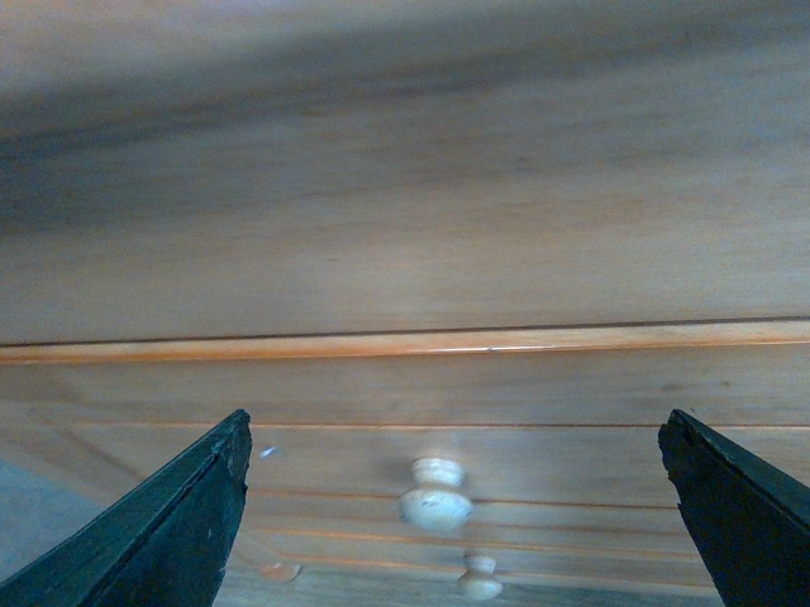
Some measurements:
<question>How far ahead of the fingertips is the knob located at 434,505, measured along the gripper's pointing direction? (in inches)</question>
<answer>1.2 inches along the approach axis.</answer>
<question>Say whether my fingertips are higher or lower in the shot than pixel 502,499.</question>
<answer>The fingertips are higher in the shot.</answer>
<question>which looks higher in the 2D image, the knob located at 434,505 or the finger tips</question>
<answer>In the 2D image, the finger tips appear higher than the knob located at 434,505.</answer>
